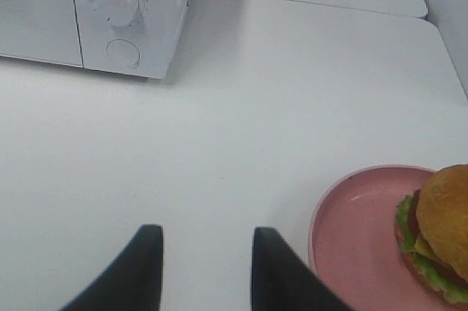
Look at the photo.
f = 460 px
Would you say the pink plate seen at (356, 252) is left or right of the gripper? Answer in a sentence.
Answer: Relative to the gripper, the pink plate seen at (356, 252) is on the right.
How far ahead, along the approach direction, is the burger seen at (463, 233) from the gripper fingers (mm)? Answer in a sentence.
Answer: Only counting the approach direction, the burger seen at (463, 233) is forward of the fingertip plane by 173 millimetres.
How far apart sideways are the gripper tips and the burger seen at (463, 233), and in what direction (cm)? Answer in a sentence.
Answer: Taken left-right from the claw, the burger seen at (463, 233) is located 17.6 centimetres right.
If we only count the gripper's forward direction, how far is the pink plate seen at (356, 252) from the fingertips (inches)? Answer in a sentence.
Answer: Moving straight along its axis, the tool tip reaches the level of the pink plate seen at (356, 252) after 8.9 inches.
